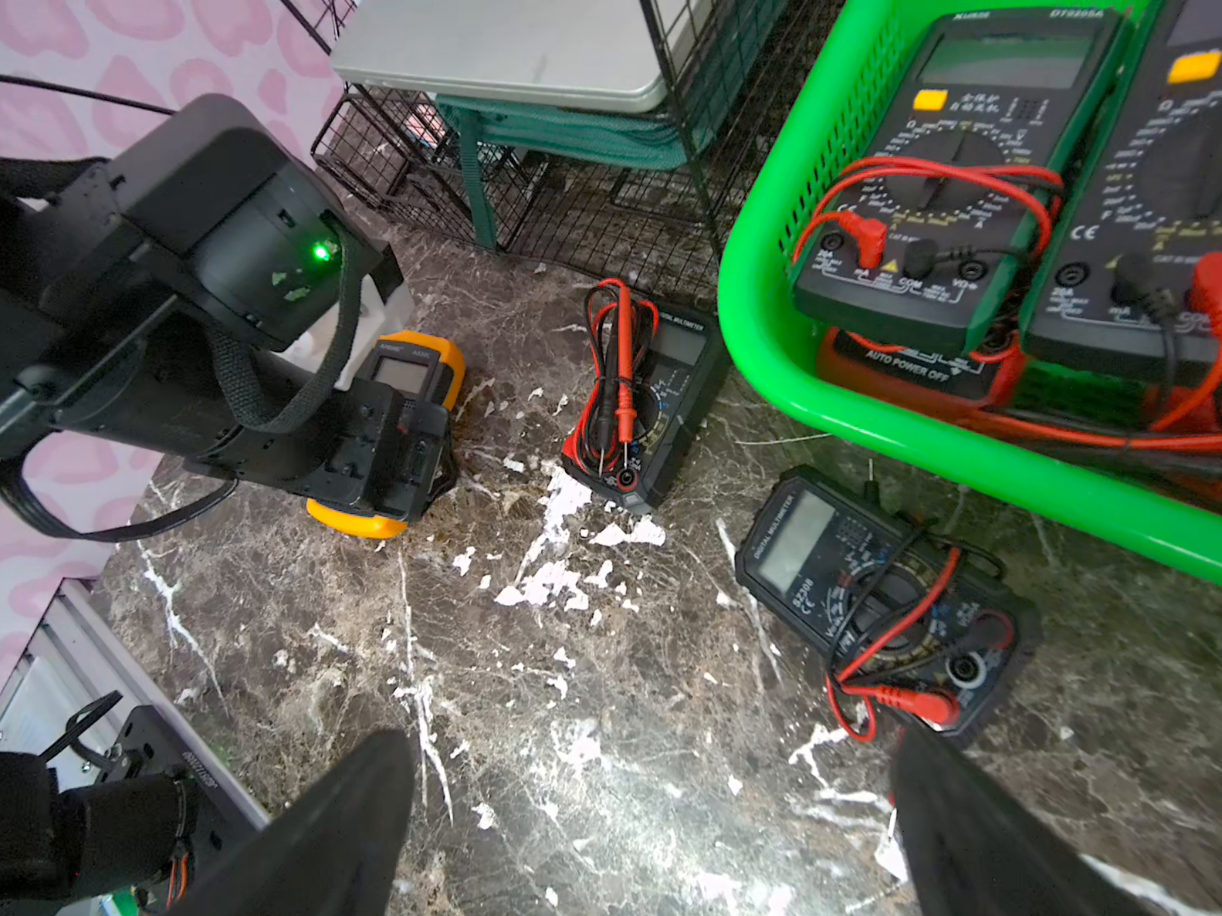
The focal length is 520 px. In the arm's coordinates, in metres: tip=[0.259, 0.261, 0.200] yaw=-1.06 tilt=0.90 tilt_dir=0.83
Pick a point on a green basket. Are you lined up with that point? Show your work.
Green basket: pixel (833, 110)
Where the gripper would land if lowered straight down: (791, 714)
Error right in the picture ≈ 0.055 m
Error up in the picture ≈ 0.240 m
Picture right, in the arm's axes = (cos(yaw), sin(yaw)) = (cos(-1.06), sin(-1.06)) = (0.489, -0.872)
Picture up, in the arm's axes = (-sin(yaw), cos(yaw)) = (0.872, 0.489)
Move = error right * picture right + error up * picture up = 0.055 * (0.489, -0.872) + 0.240 * (0.872, 0.489) = (0.236, 0.069) m
Target = tip + move = (0.259, 0.261) + (0.236, 0.069) = (0.495, 0.330) m
Distance to move = sqrt(0.236^2 + 0.069^2) = 0.246 m
Lined up (within 0.02 m)? 0.246 >= 0.02, so no
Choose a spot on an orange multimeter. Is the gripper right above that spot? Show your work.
Orange multimeter: pixel (416, 361)
Where the gripper would land if lowered straight down: (791, 714)
Error right in the picture ≈ -0.238 m
Error up in the picture ≈ 0.215 m
Picture right, in the arm's axes = (cos(yaw), sin(yaw)) = (cos(-1.06), sin(-1.06)) = (0.489, -0.872)
Picture up, in the arm's axes = (-sin(yaw), cos(yaw)) = (0.872, 0.489)
Move = error right * picture right + error up * picture up = -0.238 * (0.489, -0.872) + 0.215 * (0.872, 0.489) = (0.071, 0.313) m
Target = tip + move = (0.259, 0.261) + (0.071, 0.313) = (0.330, 0.574) m
Distance to move = sqrt(0.071^2 + 0.313^2) = 0.321 m
Lined up (within 0.02 m)? 0.321 >= 0.02, so no
